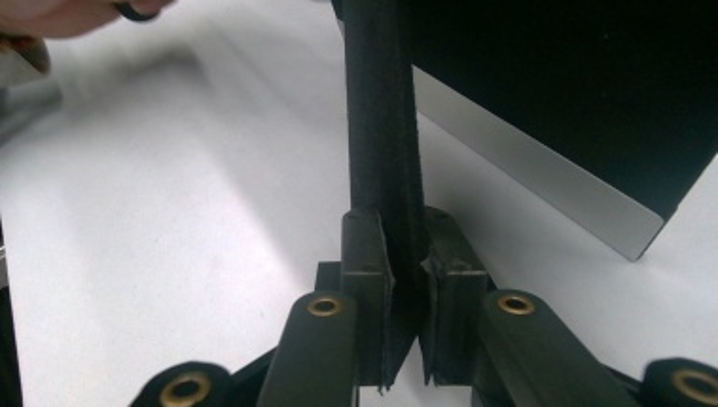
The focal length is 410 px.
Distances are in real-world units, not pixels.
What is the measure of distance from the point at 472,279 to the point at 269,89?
0.179 metres

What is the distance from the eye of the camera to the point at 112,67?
0.265 m

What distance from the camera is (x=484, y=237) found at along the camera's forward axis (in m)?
0.150

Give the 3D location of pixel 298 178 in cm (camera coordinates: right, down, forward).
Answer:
(-2.7, -1.1, 18.3)

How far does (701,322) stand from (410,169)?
10.5 centimetres

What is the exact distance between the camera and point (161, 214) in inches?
7.37

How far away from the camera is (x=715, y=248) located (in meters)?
0.131

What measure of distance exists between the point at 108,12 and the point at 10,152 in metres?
0.102

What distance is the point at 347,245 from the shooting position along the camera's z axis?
84 millimetres

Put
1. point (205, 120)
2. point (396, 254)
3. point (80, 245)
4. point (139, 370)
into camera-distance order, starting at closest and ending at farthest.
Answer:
point (396, 254)
point (139, 370)
point (80, 245)
point (205, 120)

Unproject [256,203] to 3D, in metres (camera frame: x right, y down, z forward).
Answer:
(-0.045, 0.000, 0.180)

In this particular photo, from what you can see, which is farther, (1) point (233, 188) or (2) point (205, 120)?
(2) point (205, 120)

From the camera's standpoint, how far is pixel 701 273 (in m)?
0.127

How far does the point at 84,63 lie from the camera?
27.5 centimetres

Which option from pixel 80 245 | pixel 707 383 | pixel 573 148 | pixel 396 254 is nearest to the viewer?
pixel 707 383

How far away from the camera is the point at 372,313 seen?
0.074 meters

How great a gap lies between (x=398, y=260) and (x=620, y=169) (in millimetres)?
72

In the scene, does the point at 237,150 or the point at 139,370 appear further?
the point at 237,150

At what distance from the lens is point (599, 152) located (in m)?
0.117

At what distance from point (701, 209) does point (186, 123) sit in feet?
0.747

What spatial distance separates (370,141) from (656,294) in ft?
0.343

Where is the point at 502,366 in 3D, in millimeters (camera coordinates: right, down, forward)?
(21, 24, 60)

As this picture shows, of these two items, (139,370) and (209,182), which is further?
(209,182)
